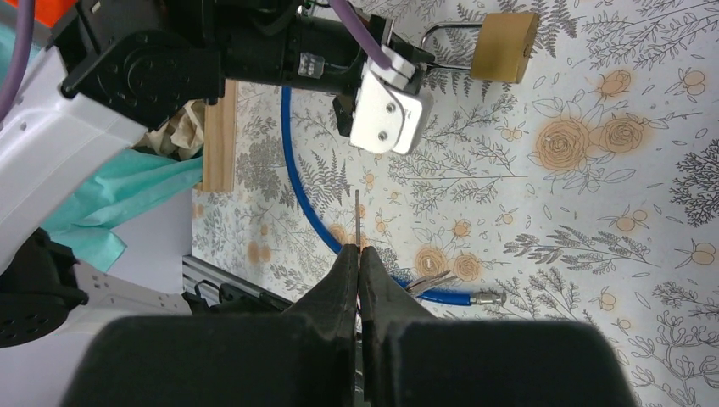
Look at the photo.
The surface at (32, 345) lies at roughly 665 mm from the camera.
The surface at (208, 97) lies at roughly 250 mm from the camera.
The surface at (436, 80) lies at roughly 378 mm from the camera.
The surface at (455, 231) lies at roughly 371 mm from the camera.
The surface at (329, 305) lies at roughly 84 mm from the camera.
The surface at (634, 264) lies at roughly 271 mm from the camera.
